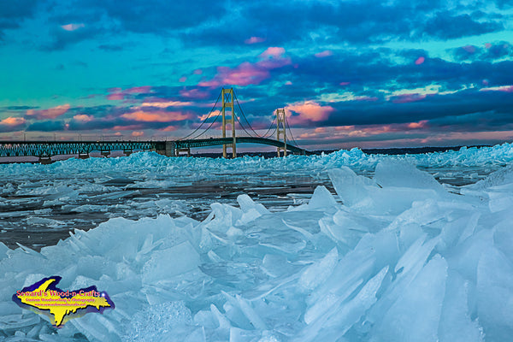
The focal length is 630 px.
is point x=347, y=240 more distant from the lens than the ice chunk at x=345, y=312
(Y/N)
Y
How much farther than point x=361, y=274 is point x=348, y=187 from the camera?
1.23 m
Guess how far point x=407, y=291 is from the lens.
2.89 m
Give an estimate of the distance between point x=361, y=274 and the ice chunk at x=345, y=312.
0.26 m
